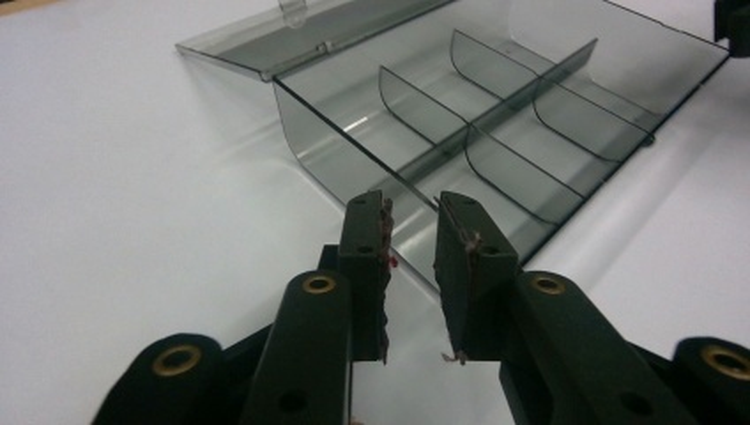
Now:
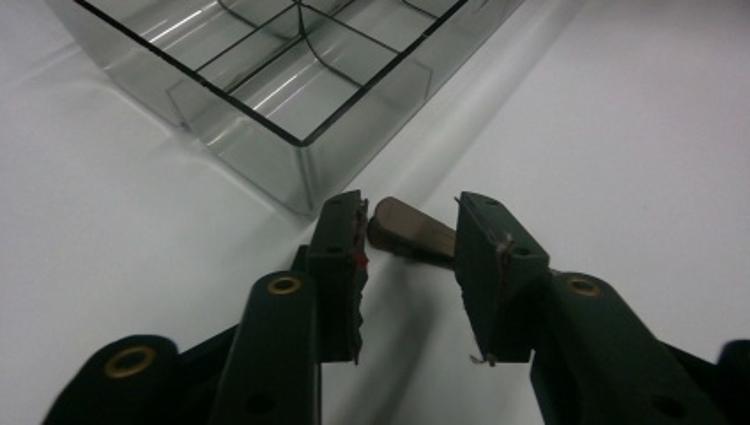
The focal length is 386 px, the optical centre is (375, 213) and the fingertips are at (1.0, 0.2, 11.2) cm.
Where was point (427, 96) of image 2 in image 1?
[574, 213]
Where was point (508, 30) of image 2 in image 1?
[638, 160]
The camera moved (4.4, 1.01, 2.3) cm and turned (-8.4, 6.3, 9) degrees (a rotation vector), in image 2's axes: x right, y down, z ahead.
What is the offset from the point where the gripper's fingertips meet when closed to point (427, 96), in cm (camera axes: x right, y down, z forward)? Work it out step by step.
Match in image 1: (574, 213)
Lens distortion: small
Corrected for the turn = (574, 213) rotated by (8.4, -6.3, -9) degrees = (519, 130)
Shift in x = 519 - 427 = 92 px
Pixels from centre = 519 - 375 = 144 px
Depth = (focal length * move right - pixels from centre * move ahead) / shift = (386 * 4.4 - 144 * 2.3) / 92 = (1698.4 - 331.2) / 92 = 1367.2 / 92 = 14.9 cm
Right of the camera = (x - centre x) * depth / focal length = (427 - 375) * 14.9 / 386 = 2.0 cm
Down from the camera = (y - centre y) * depth / focal length = (96 - 213) * 14.9 / 386 = -4.5 cm
From the fingertips = (right, down, depth) - fingertips = (2.0, -4.5, 14.9) - (1.0, 0.2, 11.2) = (1.0, -4.7, 3.7) cm
Would the fingertips close on that exact spot? no
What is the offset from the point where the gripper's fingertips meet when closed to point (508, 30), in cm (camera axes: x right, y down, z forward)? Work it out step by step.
Match in image 1: (638, 160)
Lens distortion: small
Corrected for the turn = (638, 160) rotated by (8.4, -6.3, -9) degrees = (573, 70)
Shift in x = 573 - 508 = 65 px
Pixels from centre = 573 - 375 = 198 px
Depth = (focal length * move right - pixels from centre * move ahead) / shift = (386 * 4.4 - 198 * 2.3) / 65 = (1698.4 - 455.4) / 65 = 1243 / 65 = 19.1 cm
Right of the camera = (x - centre x) * depth / focal length = (508 - 375) * 19.1 / 386 = 6.6 cm
Down from the camera = (y - centre y) * depth / focal length = (30 - 213) * 19.1 / 386 = -9.1 cm
From the fingertips = (right, down, depth) - fingertips = (6.6, -9.1, 19.1) - (1.0, 0.2, 11.2) = (5.6, -9.3, 7.9) cm
Would the fingertips close on that exact spot? no
